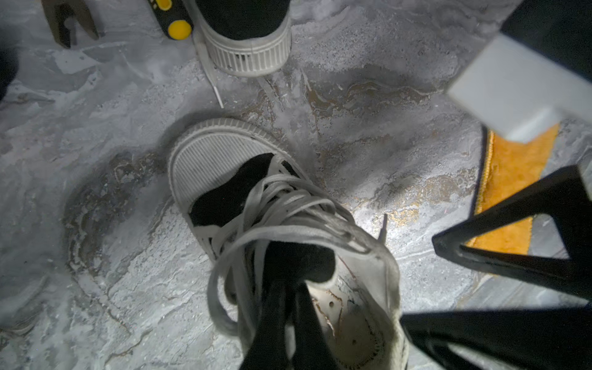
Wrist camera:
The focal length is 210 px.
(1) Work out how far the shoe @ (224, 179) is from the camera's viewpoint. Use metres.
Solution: The estimated depth of the shoe @ (224, 179) from the camera is 0.175 m.
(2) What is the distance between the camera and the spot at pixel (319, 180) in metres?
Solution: The spot at pixel (319, 180) has a depth from the camera of 0.197 m.
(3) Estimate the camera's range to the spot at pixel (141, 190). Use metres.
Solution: Along the camera's viewing axis, the spot at pixel (141, 190) is 0.182 m out.
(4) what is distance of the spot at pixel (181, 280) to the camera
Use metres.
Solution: The estimated depth of the spot at pixel (181, 280) from the camera is 0.184 m.
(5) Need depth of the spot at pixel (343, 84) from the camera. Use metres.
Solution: From the lens, the spot at pixel (343, 84) is about 0.201 m away.
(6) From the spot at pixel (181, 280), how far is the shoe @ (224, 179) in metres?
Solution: The segment joining the spot at pixel (181, 280) and the shoe @ (224, 179) has a length of 0.094 m.
